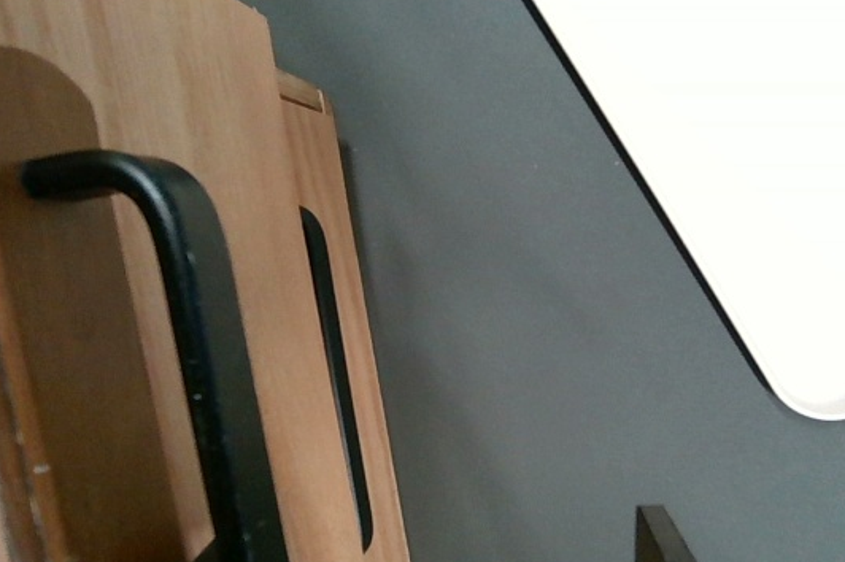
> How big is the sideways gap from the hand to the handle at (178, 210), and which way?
Best guess: 4.5 centimetres left.
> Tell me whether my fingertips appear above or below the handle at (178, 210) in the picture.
In the picture, the fingertips are below the handle at (178, 210).
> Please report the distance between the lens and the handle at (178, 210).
It's roughly 10.9 centimetres from the lens.
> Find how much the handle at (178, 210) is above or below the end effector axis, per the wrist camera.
Should be 7.6 centimetres up.
